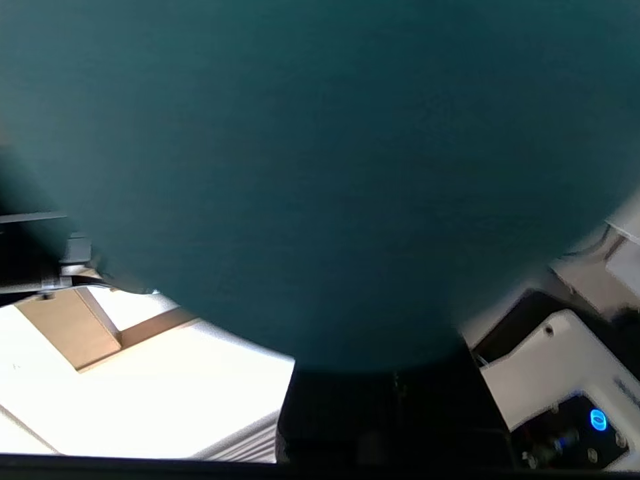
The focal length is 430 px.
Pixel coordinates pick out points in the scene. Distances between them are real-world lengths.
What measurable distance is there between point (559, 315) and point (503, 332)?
0.202 ft

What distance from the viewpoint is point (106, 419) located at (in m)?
3.609

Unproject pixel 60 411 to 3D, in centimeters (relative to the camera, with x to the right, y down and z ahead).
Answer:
(-207.2, 137.2, 344.6)

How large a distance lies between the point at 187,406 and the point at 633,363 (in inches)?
151.81

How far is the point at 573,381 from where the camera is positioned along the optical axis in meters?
0.357

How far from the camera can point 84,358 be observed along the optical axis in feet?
12.155

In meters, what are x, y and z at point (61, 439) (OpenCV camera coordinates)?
(-2.021, 1.555, 3.366)

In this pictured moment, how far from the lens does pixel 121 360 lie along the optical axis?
3778 millimetres

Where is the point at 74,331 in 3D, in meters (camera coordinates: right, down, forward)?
(-2.000, 0.748, 3.526)

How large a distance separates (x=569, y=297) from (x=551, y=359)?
0.103 m

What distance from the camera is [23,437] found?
9.939ft

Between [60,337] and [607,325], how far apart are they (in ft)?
12.985

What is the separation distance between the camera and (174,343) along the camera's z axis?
388.1 centimetres

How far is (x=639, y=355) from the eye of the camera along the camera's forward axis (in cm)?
41.2

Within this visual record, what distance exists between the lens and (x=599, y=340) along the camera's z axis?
407 millimetres

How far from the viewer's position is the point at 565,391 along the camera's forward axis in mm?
354
